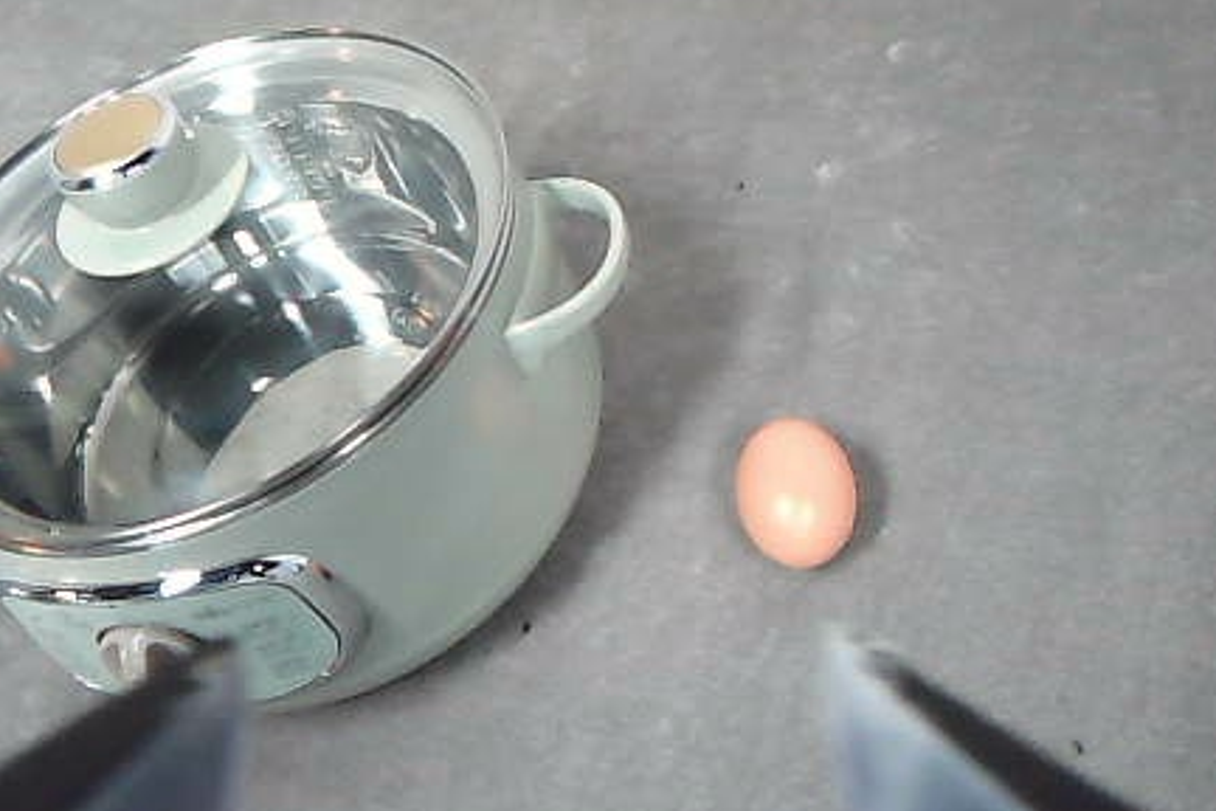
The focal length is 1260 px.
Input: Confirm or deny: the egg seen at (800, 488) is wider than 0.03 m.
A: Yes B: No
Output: A
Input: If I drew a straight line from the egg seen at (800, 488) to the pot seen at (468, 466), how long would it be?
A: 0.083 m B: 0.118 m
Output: B
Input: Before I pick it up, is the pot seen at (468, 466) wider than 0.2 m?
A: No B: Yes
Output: B
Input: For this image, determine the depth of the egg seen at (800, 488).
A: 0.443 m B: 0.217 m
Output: A
